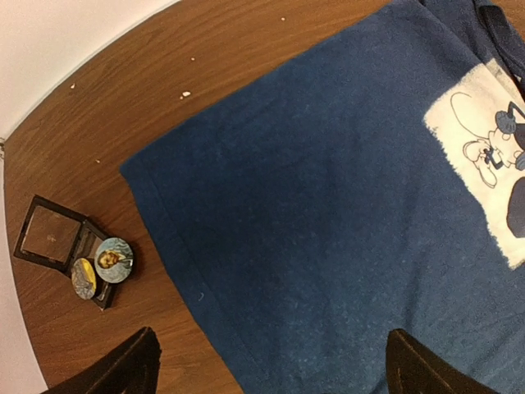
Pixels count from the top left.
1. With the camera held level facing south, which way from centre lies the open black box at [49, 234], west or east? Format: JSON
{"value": "east"}
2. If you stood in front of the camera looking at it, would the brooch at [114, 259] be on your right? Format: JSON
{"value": "yes"}
